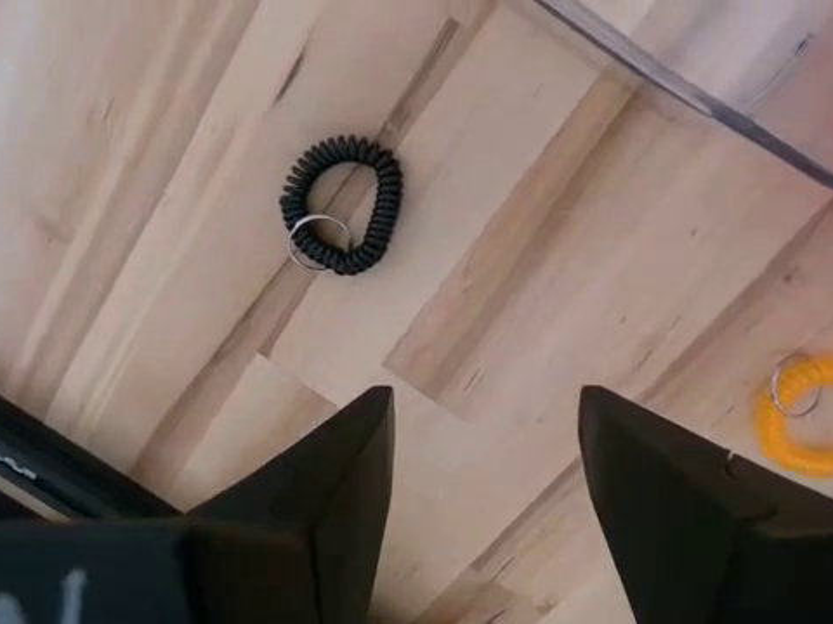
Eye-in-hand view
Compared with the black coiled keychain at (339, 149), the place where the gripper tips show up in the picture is lower.
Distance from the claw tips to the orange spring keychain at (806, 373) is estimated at 6.7 inches.
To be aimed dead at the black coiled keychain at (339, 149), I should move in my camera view up.
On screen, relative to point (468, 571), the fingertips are higher.
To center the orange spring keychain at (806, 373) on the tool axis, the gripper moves 5.2 inches right and 1.5 inches down.
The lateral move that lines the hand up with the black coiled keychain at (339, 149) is 1.9 inches left.
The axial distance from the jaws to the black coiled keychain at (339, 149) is 4.8 inches.
